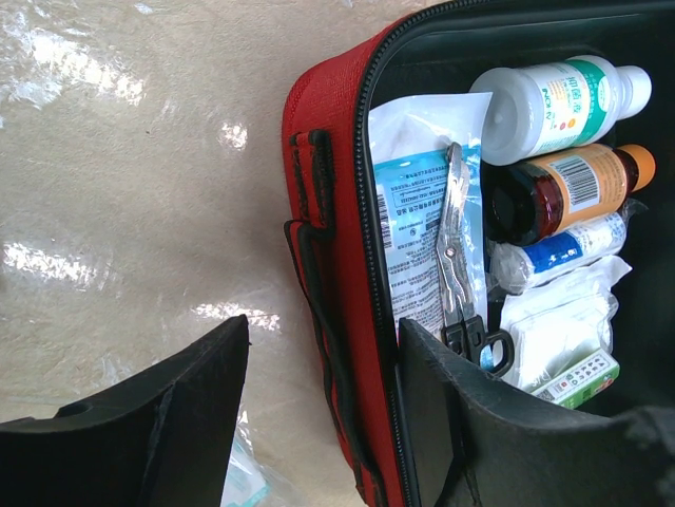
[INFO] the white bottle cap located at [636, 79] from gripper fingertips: 21 cm
